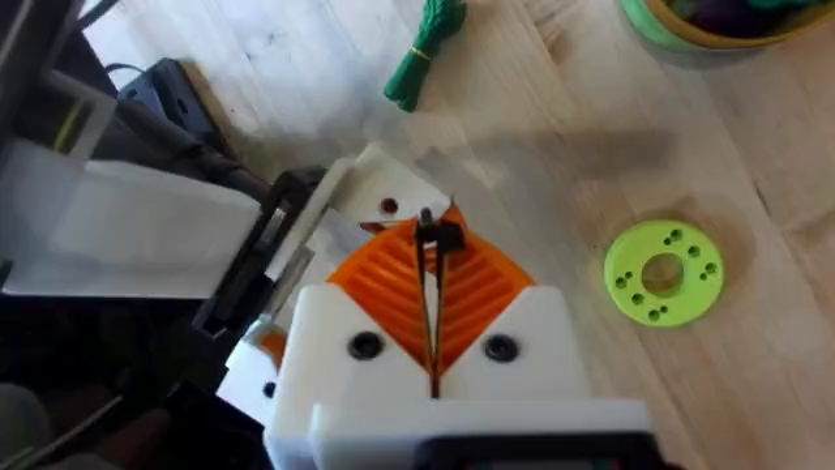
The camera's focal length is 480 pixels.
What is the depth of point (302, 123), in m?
0.44
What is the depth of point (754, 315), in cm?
40.1
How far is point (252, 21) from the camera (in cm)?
43.6
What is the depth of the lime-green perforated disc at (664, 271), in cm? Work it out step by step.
Physical size: about 8.7 cm
Endpoints: (664, 221), (664, 327)
Size in the image = 327 - 221 = 106 px
Distance from the camera = focal length * physical size / size in the image = 480 * 8.7 / 106 = 39.4 cm
